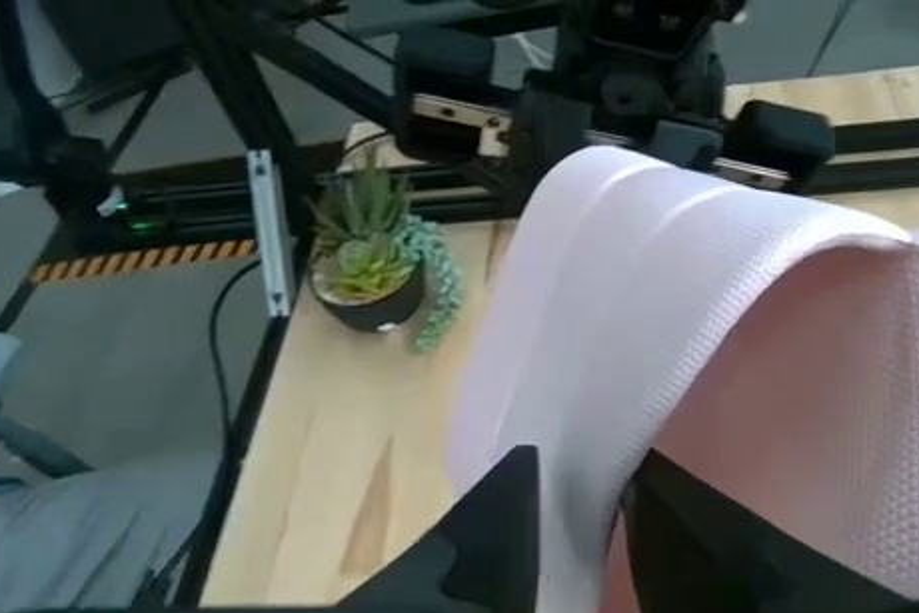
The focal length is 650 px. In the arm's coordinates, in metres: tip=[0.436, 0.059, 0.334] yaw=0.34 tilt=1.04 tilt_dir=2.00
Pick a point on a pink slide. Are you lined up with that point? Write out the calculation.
Pink slide: pixel (890, 378)
Spot straight below the gripper: (592, 475)
Error right in the image ≈ 0.063 m
Error up in the image ≈ 0.029 m
Image right, in the arm's axes = (cos(yaw), sin(yaw)) = (cos(0.34), sin(0.34)) = (0.943, 0.333)
Image up, in the arm's axes = (-sin(yaw), cos(yaw)) = (-0.333, 0.943)
Move = error right · image right + error up · image up = 0.063 · (0.943, 0.333) + 0.029 · (-0.333, 0.943) = (0.050, 0.048) m
Goal = tip + move = (0.436, 0.059) + (0.050, 0.048) = (0.486, 0.107) m
Length of the move = √(0.050² + 0.048²) = 0.069 m
Lined up (within 0.02 m)? 0.069 ≥ 0.02, so no
